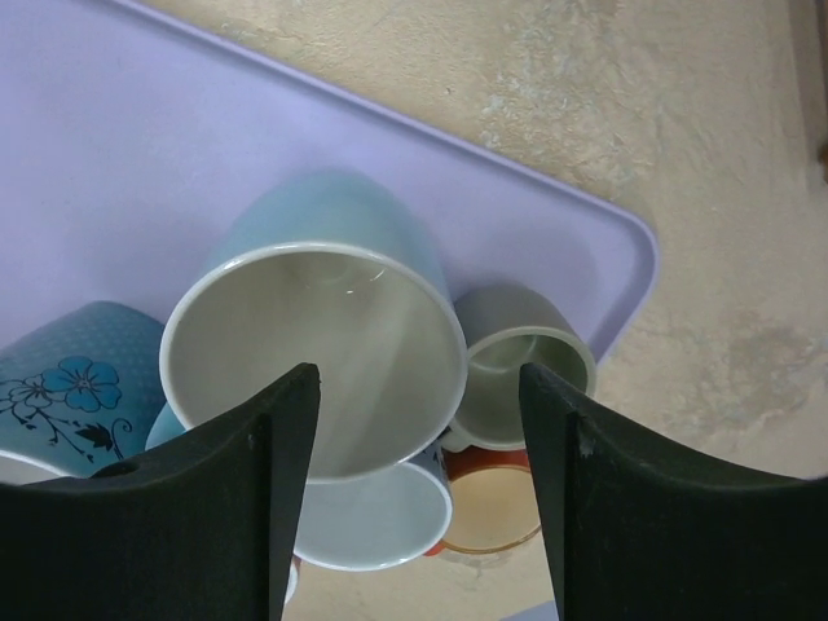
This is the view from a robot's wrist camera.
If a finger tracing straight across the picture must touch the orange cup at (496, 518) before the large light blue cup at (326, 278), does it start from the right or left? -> Right
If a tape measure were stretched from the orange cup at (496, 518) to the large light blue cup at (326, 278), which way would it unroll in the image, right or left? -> Left
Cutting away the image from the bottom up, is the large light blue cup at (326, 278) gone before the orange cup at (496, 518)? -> No
